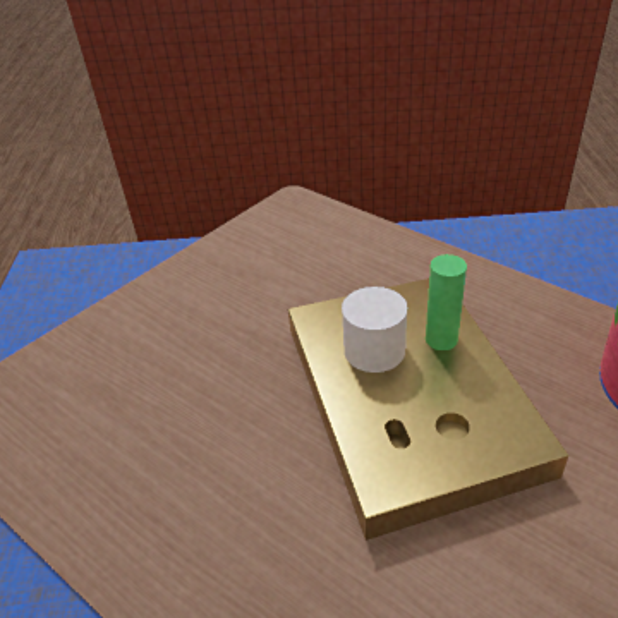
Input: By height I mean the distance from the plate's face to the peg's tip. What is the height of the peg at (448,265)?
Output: 5.4 cm
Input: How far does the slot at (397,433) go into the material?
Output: 1.2 cm
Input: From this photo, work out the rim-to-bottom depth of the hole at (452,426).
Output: 0.7 cm
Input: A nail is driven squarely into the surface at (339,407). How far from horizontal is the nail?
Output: 90 degrees
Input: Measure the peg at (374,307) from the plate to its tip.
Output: 3.3 cm
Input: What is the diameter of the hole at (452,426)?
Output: 1.8 cm
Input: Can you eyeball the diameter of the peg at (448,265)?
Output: 1.9 cm
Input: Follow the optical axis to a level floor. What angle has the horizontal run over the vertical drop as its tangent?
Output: 49 degrees
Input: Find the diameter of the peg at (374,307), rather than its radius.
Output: 3.6 cm
